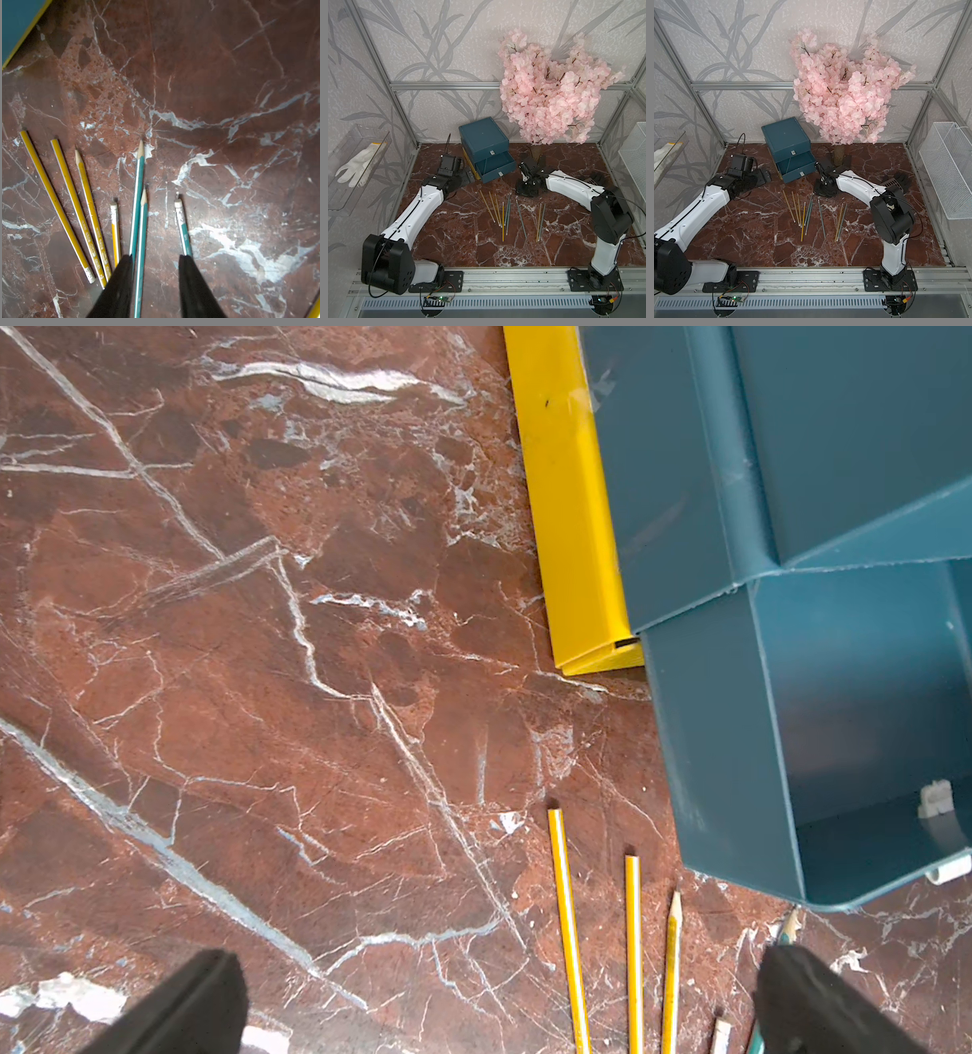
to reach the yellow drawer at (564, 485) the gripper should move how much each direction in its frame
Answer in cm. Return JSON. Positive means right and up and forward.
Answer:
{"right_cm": 3.0, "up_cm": 4.8, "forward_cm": 19.1}
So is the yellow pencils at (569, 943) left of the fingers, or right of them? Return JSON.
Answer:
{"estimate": "right"}
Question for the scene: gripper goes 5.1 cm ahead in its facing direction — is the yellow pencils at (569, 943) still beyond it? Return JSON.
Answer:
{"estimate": true}
